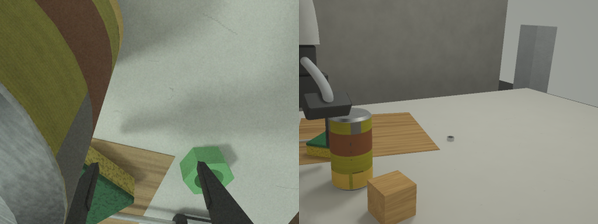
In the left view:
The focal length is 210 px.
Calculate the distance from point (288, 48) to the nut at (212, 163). About 98mm
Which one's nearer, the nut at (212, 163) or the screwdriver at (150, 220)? The nut
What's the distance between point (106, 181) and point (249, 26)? About 151mm
